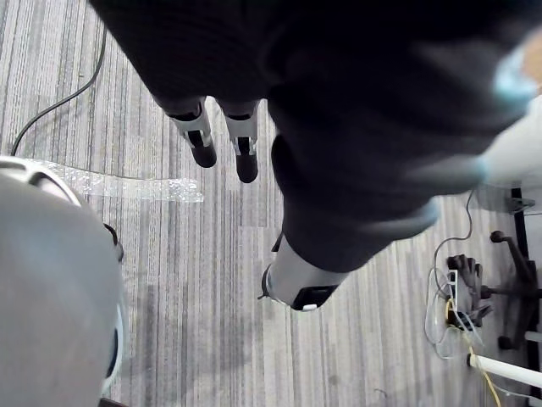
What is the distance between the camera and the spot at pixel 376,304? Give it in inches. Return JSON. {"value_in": 35.2}
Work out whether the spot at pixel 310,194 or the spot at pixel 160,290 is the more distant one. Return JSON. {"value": "spot at pixel 160,290"}
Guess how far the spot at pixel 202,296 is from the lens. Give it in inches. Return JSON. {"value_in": 23.9}
